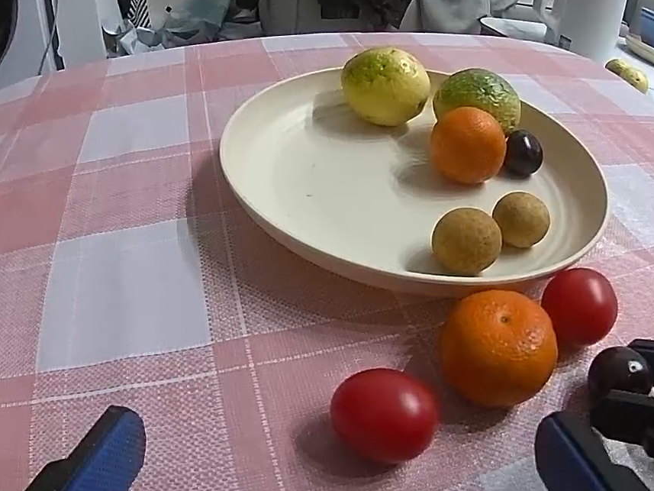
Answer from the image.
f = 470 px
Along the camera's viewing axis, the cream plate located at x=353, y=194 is 0.23 metres out.
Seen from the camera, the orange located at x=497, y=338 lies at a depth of 0.14 metres.
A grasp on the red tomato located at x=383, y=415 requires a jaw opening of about 0.03 metres.
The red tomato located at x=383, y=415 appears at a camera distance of 0.13 metres.
